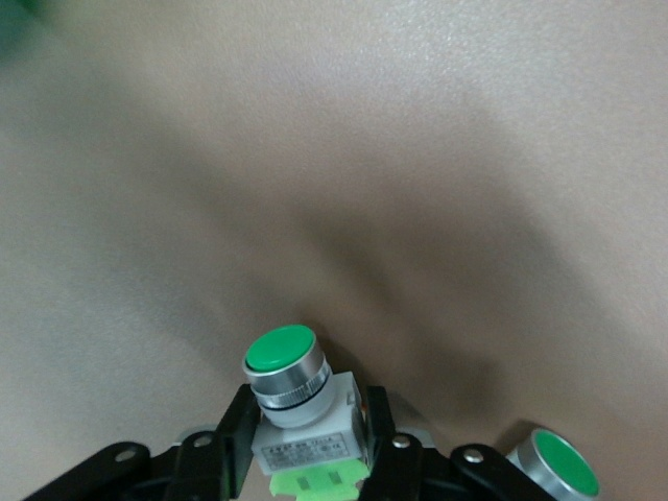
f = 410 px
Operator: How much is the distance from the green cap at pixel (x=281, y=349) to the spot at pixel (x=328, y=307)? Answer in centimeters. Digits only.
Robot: 2.8
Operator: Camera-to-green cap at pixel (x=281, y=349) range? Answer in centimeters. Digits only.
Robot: 13.3
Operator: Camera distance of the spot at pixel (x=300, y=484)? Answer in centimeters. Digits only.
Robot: 13.8
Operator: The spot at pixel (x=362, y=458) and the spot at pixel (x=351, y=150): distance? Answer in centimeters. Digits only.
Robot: 10.2
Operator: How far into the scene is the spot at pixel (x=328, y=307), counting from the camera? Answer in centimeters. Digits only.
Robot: 15.4
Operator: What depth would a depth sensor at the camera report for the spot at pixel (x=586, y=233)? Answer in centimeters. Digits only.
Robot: 12.9
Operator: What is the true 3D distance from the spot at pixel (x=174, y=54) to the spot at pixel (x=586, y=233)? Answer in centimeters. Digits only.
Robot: 14.5
